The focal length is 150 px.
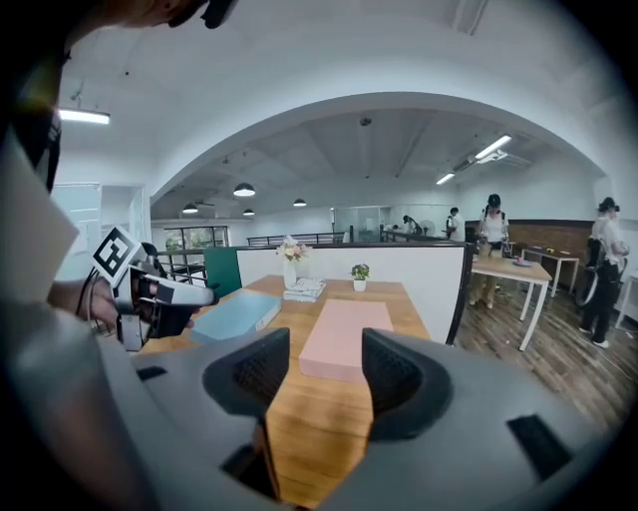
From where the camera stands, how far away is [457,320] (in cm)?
82.7

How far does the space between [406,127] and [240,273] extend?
13.872 feet

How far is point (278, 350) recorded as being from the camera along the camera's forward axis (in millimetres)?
83

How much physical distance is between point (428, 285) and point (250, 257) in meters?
1.383

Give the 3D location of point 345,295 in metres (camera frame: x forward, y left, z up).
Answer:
(0.772, -0.108, -0.229)

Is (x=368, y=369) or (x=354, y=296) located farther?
(x=354, y=296)

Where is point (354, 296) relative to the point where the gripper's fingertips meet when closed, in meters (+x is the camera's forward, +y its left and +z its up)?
(0.648, -0.160, -0.177)

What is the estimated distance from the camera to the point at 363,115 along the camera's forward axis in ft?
7.385

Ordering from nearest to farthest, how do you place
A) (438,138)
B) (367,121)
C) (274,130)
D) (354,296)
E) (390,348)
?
(390,348)
(354,296)
(274,130)
(367,121)
(438,138)

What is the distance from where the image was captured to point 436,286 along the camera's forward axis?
0.844 m

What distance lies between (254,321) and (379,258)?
78.0 cm

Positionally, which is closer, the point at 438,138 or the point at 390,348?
the point at 390,348

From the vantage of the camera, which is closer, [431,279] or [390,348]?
[390,348]

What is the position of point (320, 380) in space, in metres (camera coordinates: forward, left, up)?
(0.294, 0.011, -0.306)

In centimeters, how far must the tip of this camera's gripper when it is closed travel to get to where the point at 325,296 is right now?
68.2

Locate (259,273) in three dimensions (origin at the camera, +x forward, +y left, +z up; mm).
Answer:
(1219, 561, -183)

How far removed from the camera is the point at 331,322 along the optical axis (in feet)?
1.457

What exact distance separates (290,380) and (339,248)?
0.801 m

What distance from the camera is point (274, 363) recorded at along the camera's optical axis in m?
0.076

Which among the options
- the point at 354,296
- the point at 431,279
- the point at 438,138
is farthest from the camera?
the point at 438,138

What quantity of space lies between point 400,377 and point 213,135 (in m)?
2.256

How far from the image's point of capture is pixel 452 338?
0.853 metres

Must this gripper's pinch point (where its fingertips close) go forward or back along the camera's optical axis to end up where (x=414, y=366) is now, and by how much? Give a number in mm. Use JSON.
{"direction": "back", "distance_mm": 59}

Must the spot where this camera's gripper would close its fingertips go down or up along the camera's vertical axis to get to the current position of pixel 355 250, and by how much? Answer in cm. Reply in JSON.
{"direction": "up", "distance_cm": 7.1}

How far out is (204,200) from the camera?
15.690 feet

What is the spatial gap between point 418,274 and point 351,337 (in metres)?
0.734

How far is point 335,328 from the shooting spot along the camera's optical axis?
414 millimetres
